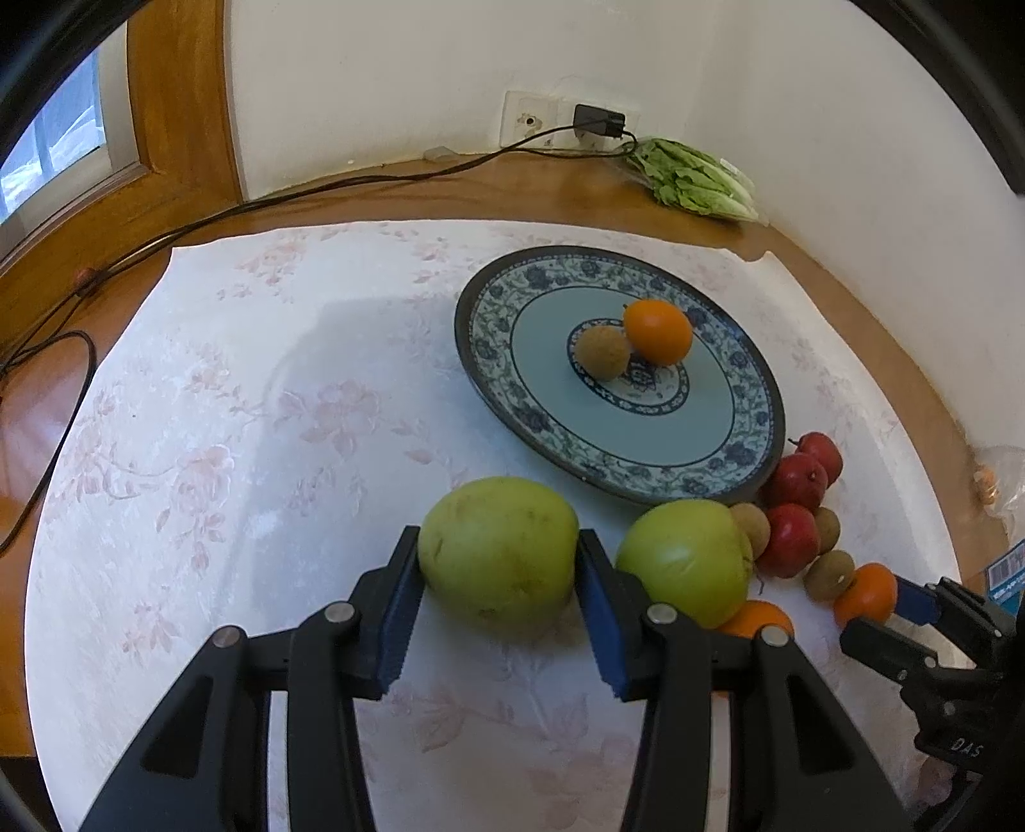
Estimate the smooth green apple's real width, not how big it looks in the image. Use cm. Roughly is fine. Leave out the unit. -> 4
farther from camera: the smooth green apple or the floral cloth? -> floral cloth
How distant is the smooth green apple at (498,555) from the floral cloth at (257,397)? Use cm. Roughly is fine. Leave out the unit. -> 13
